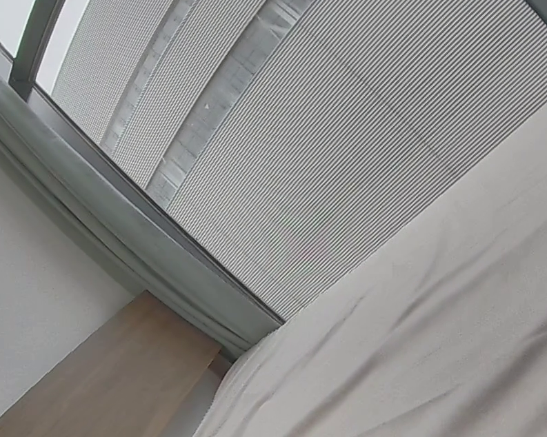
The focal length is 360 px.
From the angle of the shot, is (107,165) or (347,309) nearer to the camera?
(347,309)

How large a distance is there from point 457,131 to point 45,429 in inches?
57.28

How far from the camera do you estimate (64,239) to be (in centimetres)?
144.2

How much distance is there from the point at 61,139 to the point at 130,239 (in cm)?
50.0

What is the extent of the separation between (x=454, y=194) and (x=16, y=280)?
1451 mm

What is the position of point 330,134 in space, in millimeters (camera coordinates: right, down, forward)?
(171, -262, 1091)

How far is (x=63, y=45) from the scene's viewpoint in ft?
4.554

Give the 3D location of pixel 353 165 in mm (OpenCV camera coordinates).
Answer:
(243, -168, 1090)

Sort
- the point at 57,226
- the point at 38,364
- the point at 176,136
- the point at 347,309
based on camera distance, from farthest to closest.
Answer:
the point at 57,226
the point at 176,136
the point at 38,364
the point at 347,309

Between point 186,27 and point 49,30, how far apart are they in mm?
741

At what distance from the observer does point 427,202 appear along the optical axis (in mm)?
1026

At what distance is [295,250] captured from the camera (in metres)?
1.245

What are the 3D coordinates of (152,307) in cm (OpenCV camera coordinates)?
(-48.4, 33.8, 136.6)

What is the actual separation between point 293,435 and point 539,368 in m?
0.390

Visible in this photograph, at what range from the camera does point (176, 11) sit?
1158 mm

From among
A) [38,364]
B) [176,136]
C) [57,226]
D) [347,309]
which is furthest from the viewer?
[57,226]

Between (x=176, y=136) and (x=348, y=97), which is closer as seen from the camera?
(x=348, y=97)

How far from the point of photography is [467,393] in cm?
27.3

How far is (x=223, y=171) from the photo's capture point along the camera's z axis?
50.05 inches

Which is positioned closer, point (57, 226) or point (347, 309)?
point (347, 309)

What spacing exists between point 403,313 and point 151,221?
3.400ft

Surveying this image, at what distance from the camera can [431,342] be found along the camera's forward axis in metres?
0.392

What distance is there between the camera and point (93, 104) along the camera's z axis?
4.625 ft
